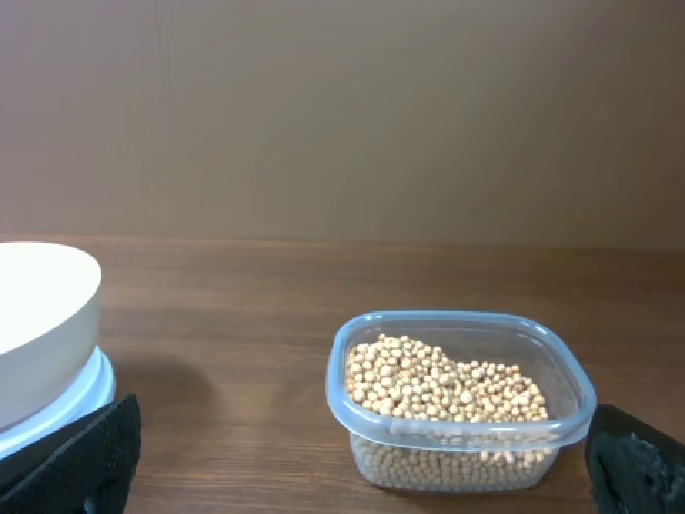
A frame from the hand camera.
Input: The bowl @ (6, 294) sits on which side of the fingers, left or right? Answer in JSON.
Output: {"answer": "left"}
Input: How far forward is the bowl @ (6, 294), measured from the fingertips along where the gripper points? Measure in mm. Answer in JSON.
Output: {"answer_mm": 237}
